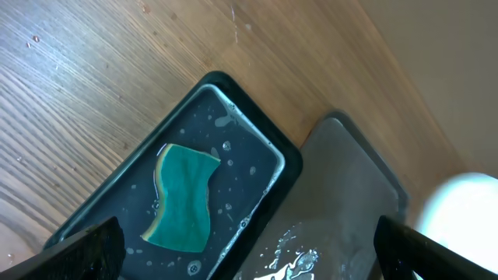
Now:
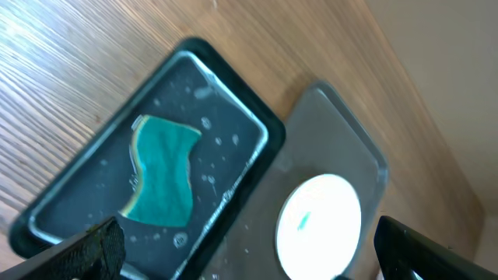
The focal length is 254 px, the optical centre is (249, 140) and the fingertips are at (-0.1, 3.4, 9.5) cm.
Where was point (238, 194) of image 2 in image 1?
[255, 221]
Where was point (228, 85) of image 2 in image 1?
[247, 114]
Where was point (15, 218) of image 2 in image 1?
[48, 238]
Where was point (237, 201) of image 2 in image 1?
[254, 228]
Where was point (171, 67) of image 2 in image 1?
[194, 97]
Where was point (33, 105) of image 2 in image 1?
[71, 133]
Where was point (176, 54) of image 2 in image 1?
[199, 86]
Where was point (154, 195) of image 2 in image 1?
[174, 221]
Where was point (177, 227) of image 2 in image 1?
[193, 253]
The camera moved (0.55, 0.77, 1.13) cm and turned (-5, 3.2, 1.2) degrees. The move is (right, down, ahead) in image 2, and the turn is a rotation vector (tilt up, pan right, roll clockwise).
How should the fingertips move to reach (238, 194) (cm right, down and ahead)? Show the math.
In image 1: (255, 221)
Lens distortion: small
Without the rotation = (255, 221) rotated by (5, -3.2, -1.2) degrees = (242, 197)
Shift in x = 242 − 238 = 4 px, too small to triangulate
Depth by eye ≈ 34.4 cm
Right of the camera = (x − centre x) × depth ÷ focal length = (238 − 249) × 34.4 ÷ 254 = -1.5 cm
Down from the camera = (y − centre y) × depth ÷ focal length = (194 − 140) × 34.4 ÷ 254 = 7.3 cm
From the fingertips = (right, down, depth) − fingertips = (-1.5, 7.3, 34.4) − (-0.1, 3.4, 9.5) = (-1.4, 3.9, 24.9) cm
Between the fingers? no
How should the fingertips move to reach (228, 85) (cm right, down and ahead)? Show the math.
In image 1: (247, 114)
Lens distortion: small
Without the rotation = (247, 114) rotated by (5, -3.2, -1.2) degrees = (232, 91)
Shift in y = 91 − 85 = 6 px, too small to triangulate
Depth by eye ≈ 34.0 cm
Right of the camera = (x − centre x) × depth ÷ focal length = (228 − 249) × 34.0 ÷ 254 = -2.8 cm
Down from the camera = (y − centre y) × depth ÷ focal length = (85 − 140) × 34.0 ÷ 254 = -7.4 cm
From the fingertips = (right, down, depth) − fingertips = (-2.8, -7.4, 34.0) − (-0.1, 3.4, 9.5) = (-2.7, -10.8, 24.5) cm
Between the fingers? no
